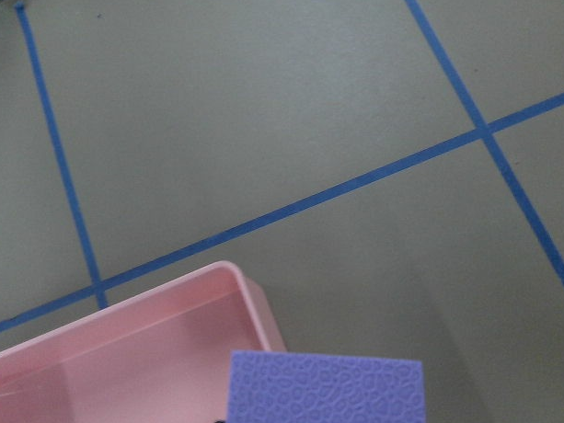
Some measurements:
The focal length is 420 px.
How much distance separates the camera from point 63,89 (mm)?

474

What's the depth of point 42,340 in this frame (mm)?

332

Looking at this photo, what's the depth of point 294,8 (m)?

0.446

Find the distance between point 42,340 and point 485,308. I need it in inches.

14.2

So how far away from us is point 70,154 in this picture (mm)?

457

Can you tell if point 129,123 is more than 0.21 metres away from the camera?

yes

